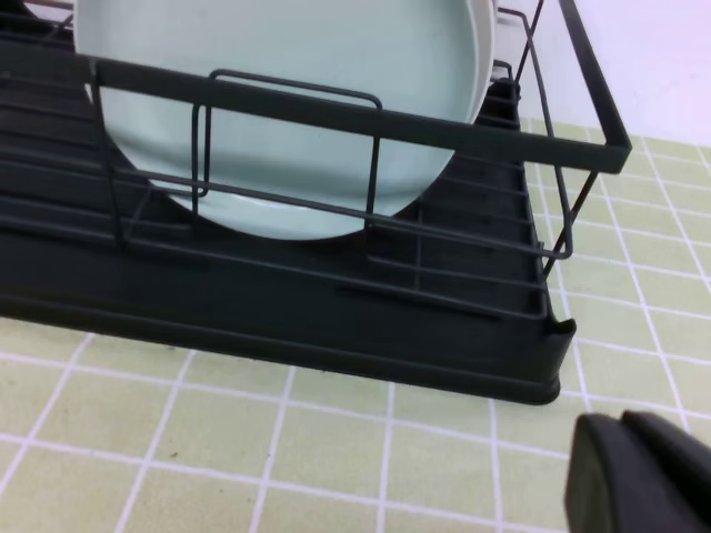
please estimate depth for the spot at column 221, row 436
I need it in centimeters. Format: JSON
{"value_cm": 28.6}
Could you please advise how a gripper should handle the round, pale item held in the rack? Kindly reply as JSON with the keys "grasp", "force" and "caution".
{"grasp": "pinch the exposed rim", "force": "gentle but firm", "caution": "lift it clear of the wires before moving it sideways"}
What's the range from the camera to the spot at column 190, row 395, in centimeters? Format: JSON
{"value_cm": 29.9}
From where this photo was taken, how far away is the tiles at column 223, row 445, in centimeters? Format: JSON
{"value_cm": 28.3}
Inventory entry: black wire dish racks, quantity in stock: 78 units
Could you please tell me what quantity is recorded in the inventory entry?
The recorded quantity is 78 units.
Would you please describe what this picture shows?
A black wire rack holding pale, round dishware stands on a surface of light greenish-beige tiles with white grout, with a dark, blurry shape in the lower right corner.
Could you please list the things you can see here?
I can see a black rack, pale round dishware, a tiled surface and a dark, blurry shape at the edge.
Compute the norm of the vector from the tiles at column 223, row 445 to the spot at column 190, row 395. I need it in centimeters. Format: JSON
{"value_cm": 3.0}
